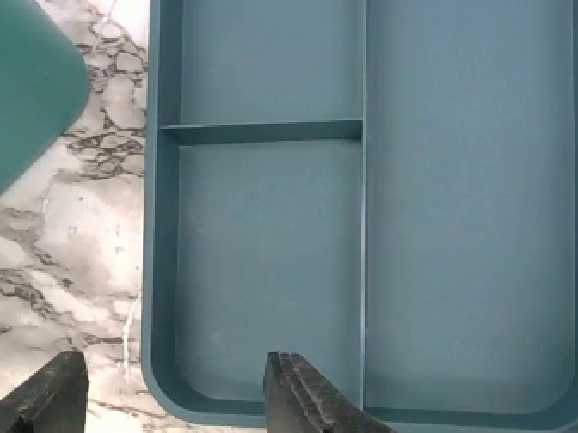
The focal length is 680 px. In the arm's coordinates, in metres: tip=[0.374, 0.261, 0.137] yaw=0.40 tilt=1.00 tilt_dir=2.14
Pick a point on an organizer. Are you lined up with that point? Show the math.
Organizer: pixel (381, 201)
Where the gripper would land if lowered vertically: (260, 358)
Offset right in the picture: about 0.047 m
Offset up in the picture: about 0.057 m
Picture right, in the arm's axes = (cos(yaw), sin(yaw)) = (cos(0.40), sin(0.40)) = (0.921, 0.389)
Picture up, in the arm's axes = (-sin(yaw), cos(yaw)) = (-0.389, 0.921)
Move = offset right * picture right + offset up * picture up = 0.047 * (0.921, 0.389) + 0.057 * (-0.389, 0.921) = (0.021, 0.071) m
Target = tip + move = (0.374, 0.261) + (0.021, 0.071) = (0.395, 0.332) m
Distance to move = sqrt(0.021^2 + 0.071^2) = 0.074 m
Lined up (within 0.02 m)? 0.074 >= 0.02, so no
